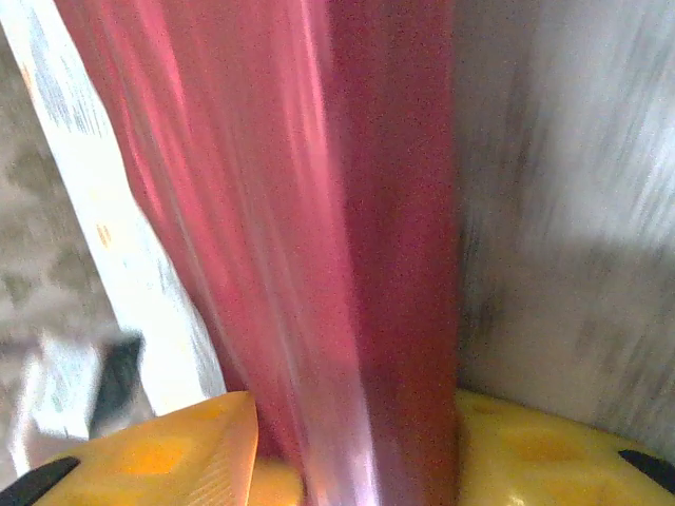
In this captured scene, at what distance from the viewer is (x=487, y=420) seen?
0.238 feet

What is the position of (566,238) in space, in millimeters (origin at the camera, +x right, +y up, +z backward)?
(35, 2, -63)

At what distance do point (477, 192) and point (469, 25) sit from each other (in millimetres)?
26

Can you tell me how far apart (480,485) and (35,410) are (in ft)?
0.635

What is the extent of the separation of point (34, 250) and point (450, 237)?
64.9 cm

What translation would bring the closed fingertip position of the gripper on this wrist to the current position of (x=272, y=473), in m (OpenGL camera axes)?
(-0.033, -0.067, -0.095)

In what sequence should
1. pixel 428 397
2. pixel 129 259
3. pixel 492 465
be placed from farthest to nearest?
1. pixel 129 259
2. pixel 428 397
3. pixel 492 465

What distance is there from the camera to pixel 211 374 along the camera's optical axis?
0.260 m

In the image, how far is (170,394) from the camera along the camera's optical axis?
42.1 centimetres

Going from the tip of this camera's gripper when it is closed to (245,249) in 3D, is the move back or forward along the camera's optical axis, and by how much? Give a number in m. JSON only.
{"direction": "forward", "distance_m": 0.050}

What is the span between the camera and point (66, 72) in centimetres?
29.2

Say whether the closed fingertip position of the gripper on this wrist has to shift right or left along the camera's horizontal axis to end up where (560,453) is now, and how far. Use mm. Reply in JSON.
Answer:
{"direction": "right", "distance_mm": 34}

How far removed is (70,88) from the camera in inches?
11.83

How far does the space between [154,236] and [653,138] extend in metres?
0.253

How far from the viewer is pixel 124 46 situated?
177 millimetres

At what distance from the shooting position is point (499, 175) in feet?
0.222

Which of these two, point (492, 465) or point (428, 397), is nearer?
point (492, 465)

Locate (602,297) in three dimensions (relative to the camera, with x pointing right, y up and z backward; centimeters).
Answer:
(4.0, -0.7, -6.2)

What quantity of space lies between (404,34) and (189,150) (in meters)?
0.113

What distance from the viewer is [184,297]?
0.246m

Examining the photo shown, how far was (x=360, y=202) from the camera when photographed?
77mm

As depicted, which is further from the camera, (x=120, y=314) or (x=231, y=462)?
(x=120, y=314)

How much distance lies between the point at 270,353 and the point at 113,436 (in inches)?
3.24

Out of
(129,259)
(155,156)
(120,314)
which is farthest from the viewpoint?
(120,314)

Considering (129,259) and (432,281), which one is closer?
(432,281)

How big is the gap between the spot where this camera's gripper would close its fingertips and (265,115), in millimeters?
73

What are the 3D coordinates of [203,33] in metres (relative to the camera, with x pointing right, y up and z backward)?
(-0.039, 0.063, -0.117)
